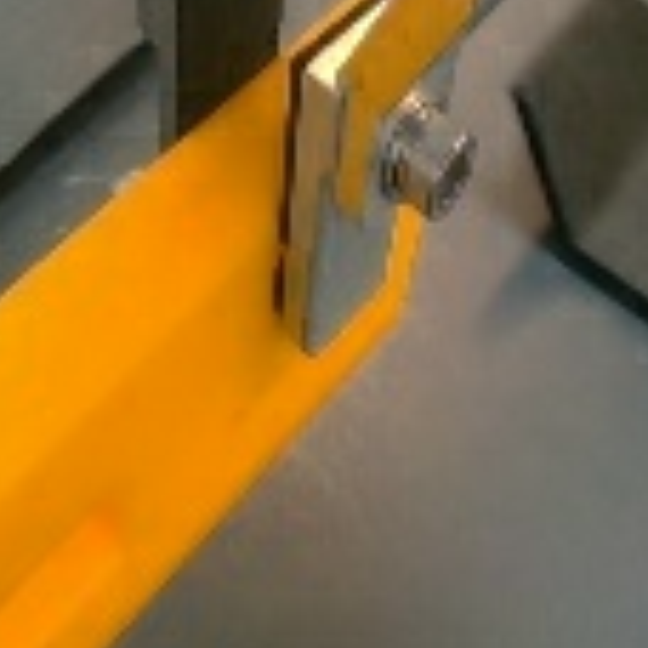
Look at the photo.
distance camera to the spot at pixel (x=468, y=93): 0.320 m
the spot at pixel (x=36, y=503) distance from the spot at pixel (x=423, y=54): 0.069 m
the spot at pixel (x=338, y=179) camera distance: 0.121 m
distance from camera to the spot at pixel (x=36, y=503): 0.117 m
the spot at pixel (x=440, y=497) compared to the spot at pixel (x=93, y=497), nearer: The spot at pixel (x=93, y=497)
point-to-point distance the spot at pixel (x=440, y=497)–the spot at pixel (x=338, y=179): 0.128 m
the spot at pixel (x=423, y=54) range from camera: 0.123 m
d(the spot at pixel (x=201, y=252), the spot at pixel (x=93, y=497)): 0.032 m
